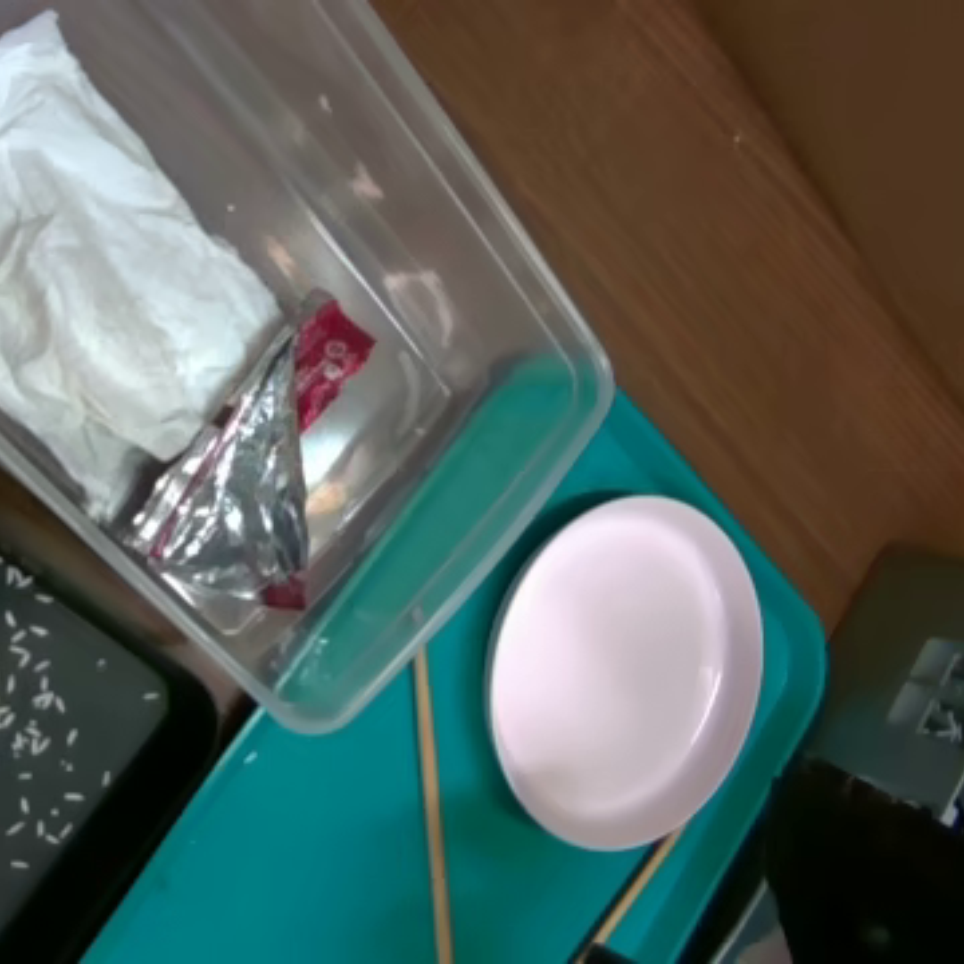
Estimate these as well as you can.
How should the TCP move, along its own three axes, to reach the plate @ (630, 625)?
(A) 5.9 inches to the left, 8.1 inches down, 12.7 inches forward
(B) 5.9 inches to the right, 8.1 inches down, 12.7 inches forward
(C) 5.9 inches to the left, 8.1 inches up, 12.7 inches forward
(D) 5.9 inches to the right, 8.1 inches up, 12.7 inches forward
B
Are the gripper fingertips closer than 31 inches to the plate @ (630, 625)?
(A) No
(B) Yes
B
